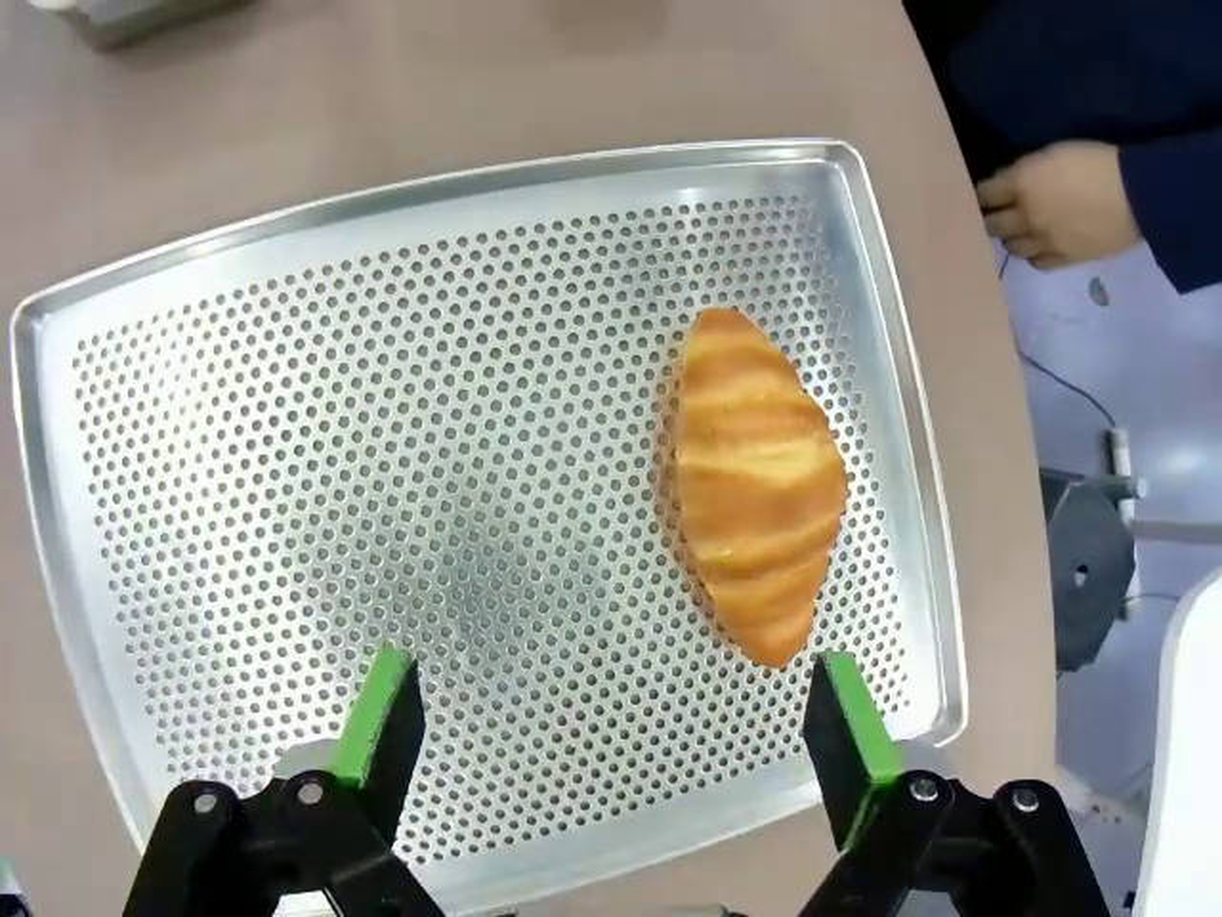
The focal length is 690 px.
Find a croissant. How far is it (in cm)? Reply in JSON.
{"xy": [760, 482], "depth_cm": 24.6}
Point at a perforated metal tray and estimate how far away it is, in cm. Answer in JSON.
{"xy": [329, 428], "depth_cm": 26.2}
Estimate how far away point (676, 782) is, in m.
0.288
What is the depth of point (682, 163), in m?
0.287
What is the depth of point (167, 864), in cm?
7.3
